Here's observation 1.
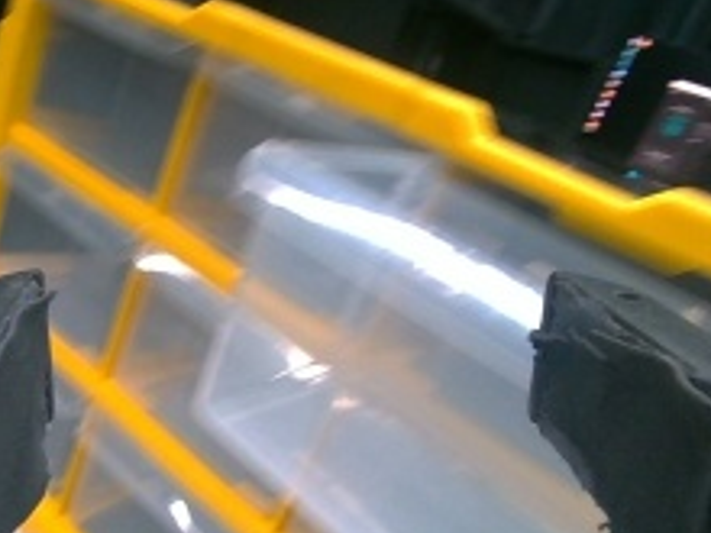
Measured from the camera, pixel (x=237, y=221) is 30.4 cm away.
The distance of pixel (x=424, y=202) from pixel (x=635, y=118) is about 149.1 cm.
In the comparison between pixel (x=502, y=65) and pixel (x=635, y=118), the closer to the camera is pixel (x=635, y=118).
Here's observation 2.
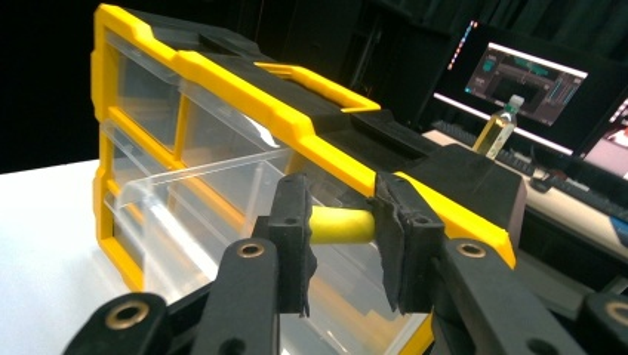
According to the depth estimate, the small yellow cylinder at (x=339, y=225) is 9.2 cm from the camera.
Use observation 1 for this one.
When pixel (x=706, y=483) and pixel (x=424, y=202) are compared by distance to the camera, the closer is pixel (x=706, y=483).
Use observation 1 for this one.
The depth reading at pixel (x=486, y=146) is 24.0 cm.
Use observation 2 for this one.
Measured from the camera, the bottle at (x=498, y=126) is 113.5 cm away.
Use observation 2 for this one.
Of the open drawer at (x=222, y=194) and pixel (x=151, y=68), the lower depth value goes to the open drawer at (x=222, y=194).
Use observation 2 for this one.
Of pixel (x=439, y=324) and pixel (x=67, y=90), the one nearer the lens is pixel (x=439, y=324).
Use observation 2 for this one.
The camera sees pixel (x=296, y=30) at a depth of 141.5 cm.
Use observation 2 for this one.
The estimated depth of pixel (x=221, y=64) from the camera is 25.3 cm.
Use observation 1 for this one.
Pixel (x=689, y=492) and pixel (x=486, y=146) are 17.3 cm apart.
